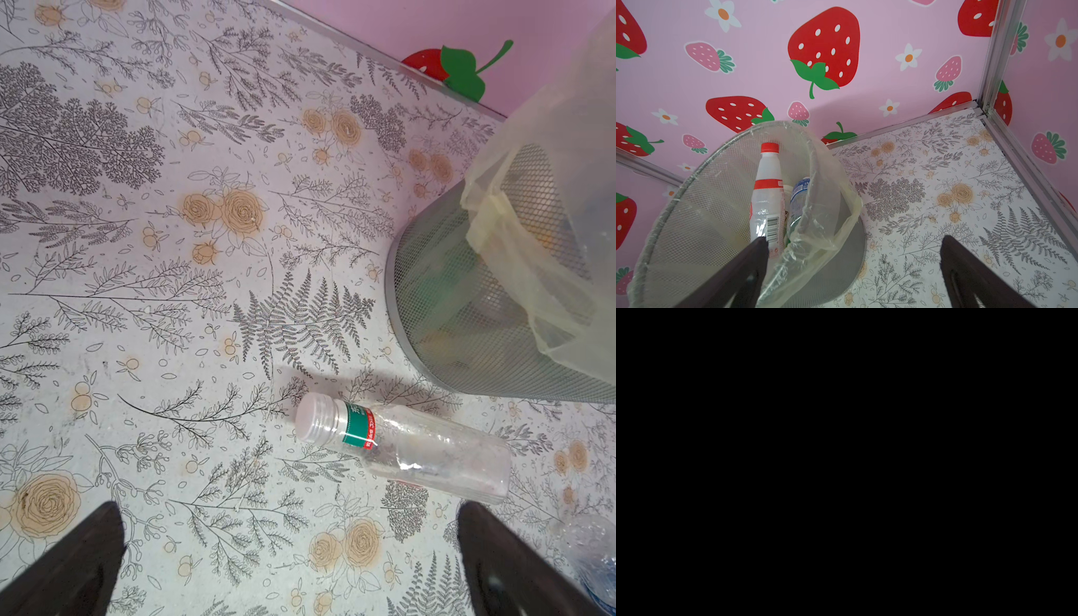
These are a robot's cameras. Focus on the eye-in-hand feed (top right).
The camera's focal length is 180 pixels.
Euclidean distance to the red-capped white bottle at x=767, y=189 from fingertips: 10.0 in
